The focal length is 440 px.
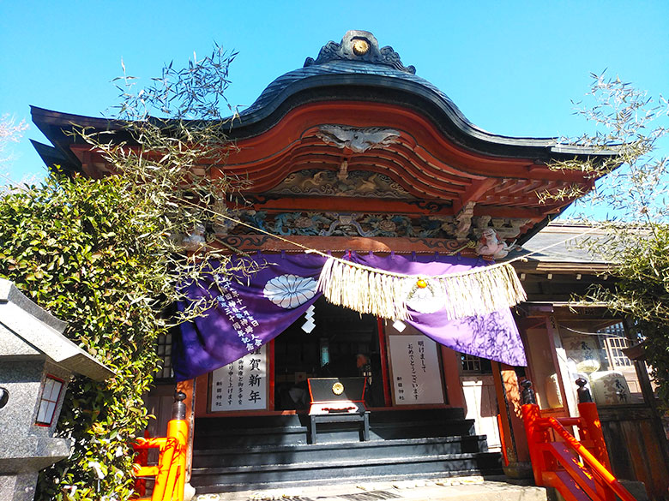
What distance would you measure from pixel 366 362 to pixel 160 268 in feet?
24.2

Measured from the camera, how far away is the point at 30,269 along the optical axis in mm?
2756

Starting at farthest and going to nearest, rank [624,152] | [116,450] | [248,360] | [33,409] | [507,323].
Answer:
[248,360] > [507,323] > [624,152] > [116,450] > [33,409]

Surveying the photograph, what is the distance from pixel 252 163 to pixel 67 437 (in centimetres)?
345

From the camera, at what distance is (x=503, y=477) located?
18.4 feet

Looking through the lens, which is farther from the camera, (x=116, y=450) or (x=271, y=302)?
(x=271, y=302)

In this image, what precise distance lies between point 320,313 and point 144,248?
793 cm

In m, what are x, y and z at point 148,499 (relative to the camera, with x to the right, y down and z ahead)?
(-1.72, 2.32, 4.06)

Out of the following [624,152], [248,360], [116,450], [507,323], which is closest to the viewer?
[116,450]

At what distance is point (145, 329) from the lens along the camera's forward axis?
3322 millimetres

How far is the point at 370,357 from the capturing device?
11383mm

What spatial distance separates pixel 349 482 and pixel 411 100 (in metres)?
4.75

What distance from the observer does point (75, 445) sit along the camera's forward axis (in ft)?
9.16

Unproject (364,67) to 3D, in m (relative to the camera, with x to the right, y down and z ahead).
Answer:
(0.43, -2.56, 6.11)

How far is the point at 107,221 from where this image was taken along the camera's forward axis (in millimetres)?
3168

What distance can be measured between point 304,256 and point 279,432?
2.55 m

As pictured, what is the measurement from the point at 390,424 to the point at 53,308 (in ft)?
16.4

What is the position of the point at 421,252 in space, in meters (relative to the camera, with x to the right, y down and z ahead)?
(1.23, 0.02, 6.16)

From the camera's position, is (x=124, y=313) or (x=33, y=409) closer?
(x=33, y=409)

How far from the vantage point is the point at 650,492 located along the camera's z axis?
630cm

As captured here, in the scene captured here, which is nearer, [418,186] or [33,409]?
[33,409]

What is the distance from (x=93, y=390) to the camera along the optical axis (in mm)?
2918

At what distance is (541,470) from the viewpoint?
16.8 ft
